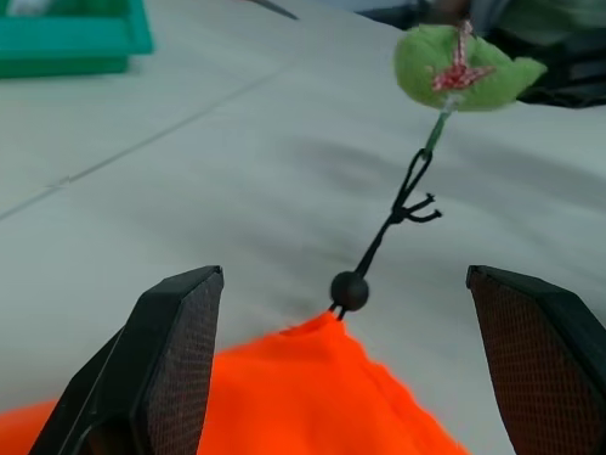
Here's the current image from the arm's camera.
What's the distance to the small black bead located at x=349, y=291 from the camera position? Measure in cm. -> 18.6
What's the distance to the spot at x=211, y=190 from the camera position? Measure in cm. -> 28.1
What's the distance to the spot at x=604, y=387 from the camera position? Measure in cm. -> 6.0
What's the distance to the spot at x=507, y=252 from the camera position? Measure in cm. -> 28.6
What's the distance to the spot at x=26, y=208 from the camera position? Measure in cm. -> 23.8
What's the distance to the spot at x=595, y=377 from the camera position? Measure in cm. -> 6.2
